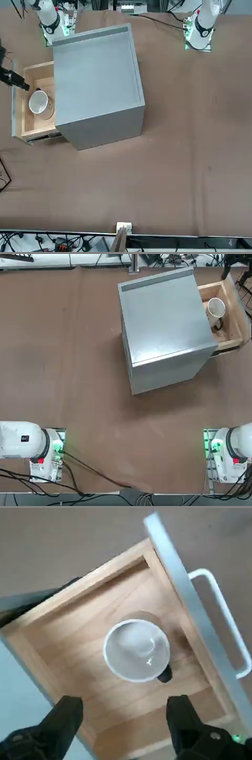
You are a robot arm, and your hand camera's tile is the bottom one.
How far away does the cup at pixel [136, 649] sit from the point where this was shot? 0.368 metres
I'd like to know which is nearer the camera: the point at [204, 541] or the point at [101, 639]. The point at [101, 639]
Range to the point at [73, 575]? 0.529 metres
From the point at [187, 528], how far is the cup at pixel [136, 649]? 0.314 metres
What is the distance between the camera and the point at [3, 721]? 0.265 metres
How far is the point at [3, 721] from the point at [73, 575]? 0.372 metres
